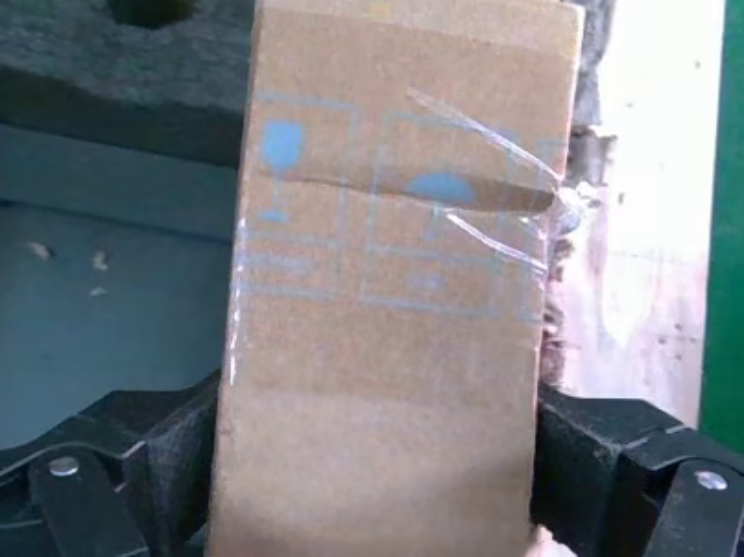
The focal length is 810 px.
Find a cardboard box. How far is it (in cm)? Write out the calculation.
Position in the image: (416, 54)
Endpoints: (229, 324), (536, 355)
Apparent span = sqrt((536 - 229)**2 + (355 - 324)**2) = 309 px
Physical span ~ 4.9 cm
Depth = focal length * physical span / apparent span = 810 * 4.9 / 309 = 12.8 cm
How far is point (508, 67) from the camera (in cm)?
12.7
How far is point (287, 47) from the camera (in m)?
0.126
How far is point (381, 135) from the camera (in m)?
0.127
